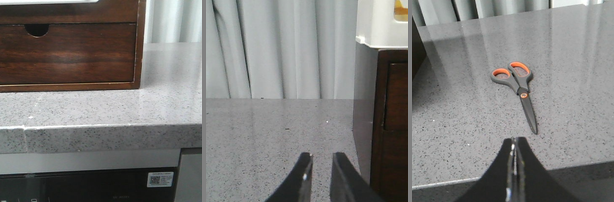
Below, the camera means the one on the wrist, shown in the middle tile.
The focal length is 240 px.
In camera coordinates, the white tray at 400,32 has a depth of 253 millimeters.
The arm's lateral step to align the jaws with the white tray at 400,32 is 84 millimeters right.
To line the gripper up with the white tray at 400,32 in its own frame, it must move 49 millimeters up.
